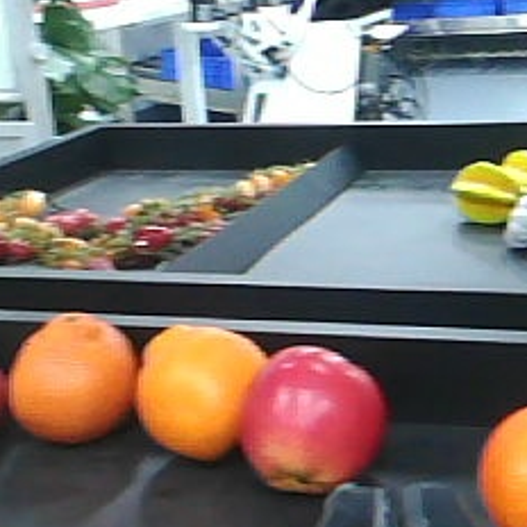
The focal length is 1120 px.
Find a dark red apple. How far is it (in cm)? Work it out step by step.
Pixel: (314, 416)
Edge pixels: (289, 488), (339, 354)
Span in pixels = sqrt((339 - 289)**2 + (488 - 354)**2) = 143 px
True span ~ 9.2 cm
Distance from the camera = focal length * true span / span in pixels = 1120 * 9.2 / 143 = 72.1 cm
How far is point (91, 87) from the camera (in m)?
2.561
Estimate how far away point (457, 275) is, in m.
1.156
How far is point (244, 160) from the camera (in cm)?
168.5
